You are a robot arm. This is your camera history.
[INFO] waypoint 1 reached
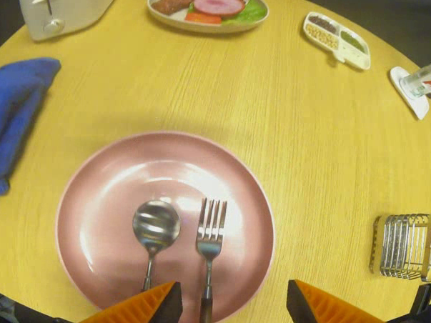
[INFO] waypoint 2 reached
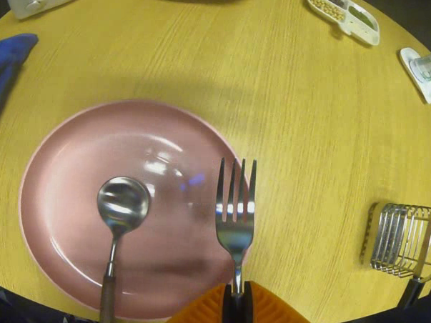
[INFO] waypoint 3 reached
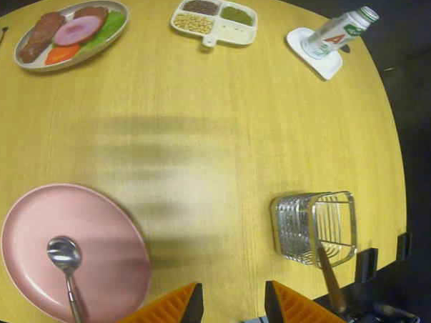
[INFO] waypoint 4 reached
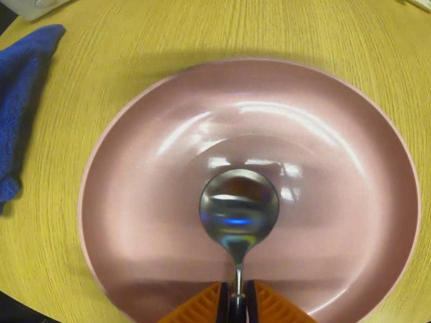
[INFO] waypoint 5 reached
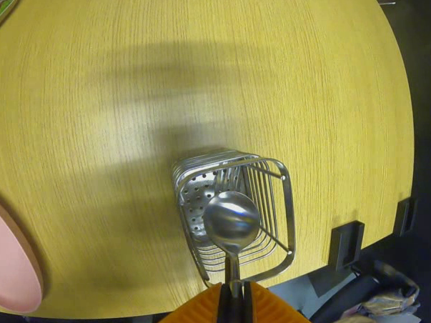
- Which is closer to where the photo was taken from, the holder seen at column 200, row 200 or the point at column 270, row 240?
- the holder seen at column 200, row 200
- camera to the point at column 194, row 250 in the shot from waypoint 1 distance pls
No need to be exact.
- 21 cm
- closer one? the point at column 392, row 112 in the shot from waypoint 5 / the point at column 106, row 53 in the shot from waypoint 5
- the point at column 106, row 53 in the shot from waypoint 5
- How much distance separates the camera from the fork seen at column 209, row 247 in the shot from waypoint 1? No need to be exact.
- 21 cm
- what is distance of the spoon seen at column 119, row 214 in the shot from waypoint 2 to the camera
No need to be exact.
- 18 cm
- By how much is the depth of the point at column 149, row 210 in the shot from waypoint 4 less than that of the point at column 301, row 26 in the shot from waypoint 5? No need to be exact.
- 13 cm
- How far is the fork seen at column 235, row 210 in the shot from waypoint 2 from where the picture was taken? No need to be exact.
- 15 cm
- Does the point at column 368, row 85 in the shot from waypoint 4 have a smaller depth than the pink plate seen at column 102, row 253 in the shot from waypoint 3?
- yes
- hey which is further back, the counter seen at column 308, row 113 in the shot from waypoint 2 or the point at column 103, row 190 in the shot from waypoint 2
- the counter seen at column 308, row 113 in the shot from waypoint 2
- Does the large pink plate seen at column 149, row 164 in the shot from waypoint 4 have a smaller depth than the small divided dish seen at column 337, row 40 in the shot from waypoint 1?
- yes
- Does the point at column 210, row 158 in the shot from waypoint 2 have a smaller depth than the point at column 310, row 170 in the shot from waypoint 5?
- yes
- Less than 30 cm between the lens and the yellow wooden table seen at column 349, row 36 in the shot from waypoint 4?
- yes
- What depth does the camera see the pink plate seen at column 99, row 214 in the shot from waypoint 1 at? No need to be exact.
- 20 cm
